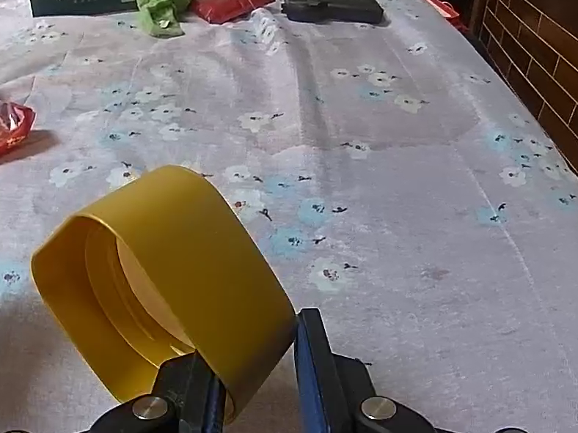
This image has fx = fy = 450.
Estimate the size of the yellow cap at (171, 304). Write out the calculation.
Physical span: about 5.8 cm
Opposite edges: (99, 199), (243, 407)
Span in pixels = sqrt((243 - 99)^2 + (407 - 199)^2) = 253 px
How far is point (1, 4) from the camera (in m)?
0.57
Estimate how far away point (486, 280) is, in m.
0.20
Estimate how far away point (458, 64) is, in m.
0.39
